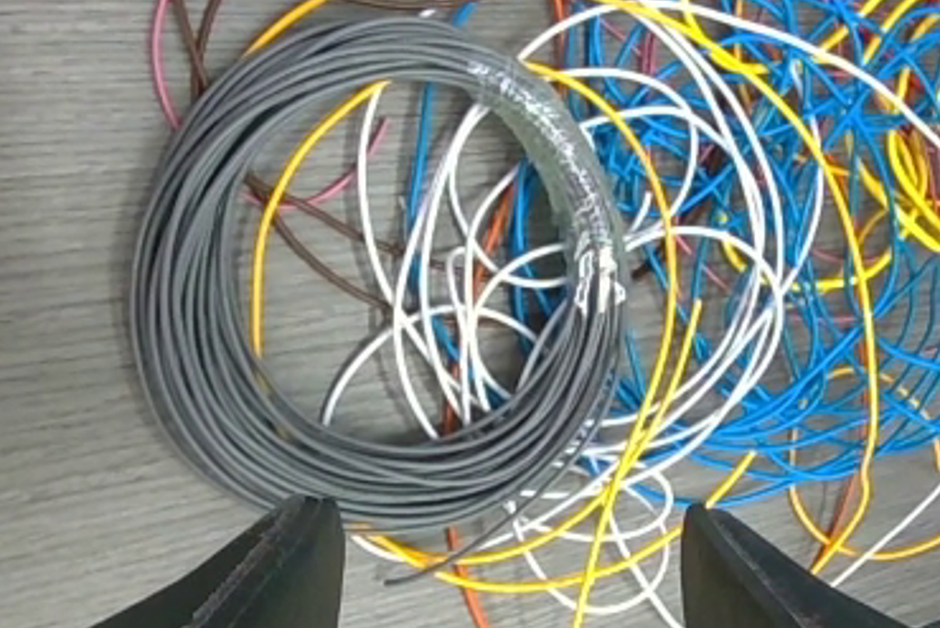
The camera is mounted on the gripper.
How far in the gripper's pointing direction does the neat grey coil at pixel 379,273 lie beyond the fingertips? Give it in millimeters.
Approx. 96 millimeters.
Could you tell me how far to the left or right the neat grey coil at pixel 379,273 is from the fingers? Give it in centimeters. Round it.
Left: 3 centimeters.
